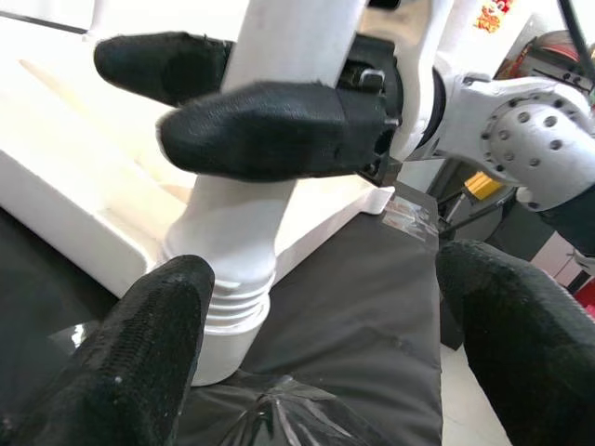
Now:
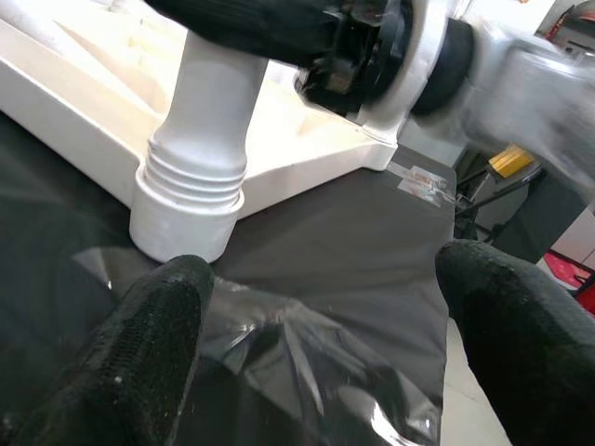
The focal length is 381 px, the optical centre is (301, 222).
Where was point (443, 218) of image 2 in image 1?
[429, 253]
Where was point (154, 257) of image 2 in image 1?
hidden
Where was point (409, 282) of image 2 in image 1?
[399, 334]
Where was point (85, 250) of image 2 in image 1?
[56, 326]
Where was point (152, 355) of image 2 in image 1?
on the gripper
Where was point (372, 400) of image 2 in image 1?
out of view
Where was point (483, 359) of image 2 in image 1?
on the gripper
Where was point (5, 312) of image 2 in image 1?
out of view
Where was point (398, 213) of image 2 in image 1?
[384, 252]
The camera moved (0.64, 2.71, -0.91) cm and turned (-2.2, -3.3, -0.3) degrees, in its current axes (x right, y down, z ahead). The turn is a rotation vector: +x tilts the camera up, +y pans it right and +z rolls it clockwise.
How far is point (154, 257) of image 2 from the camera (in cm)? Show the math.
Same point in image 1: hidden, so can't triangulate
Depth by eye ≈ 20.7 cm
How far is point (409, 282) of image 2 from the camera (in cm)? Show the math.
Same point in image 1: (399, 334)
Lens distortion: small
Without the rotation = (399, 334) rotated by (2.2, 3.3, 0.3) degrees = (421, 321)
Disparity in y = 321 - 282 = 39 px
Pixels from centre = 321 - 222 = 99 px
Depth = (focal length * move down - pixels from centre * move ahead) / disparity = (381 * 2.71 - 99 * (-0.91)) / 39 = (1032.51 - (-90.09)) / 39 = 1122.6 / 39 = 28.8 cm
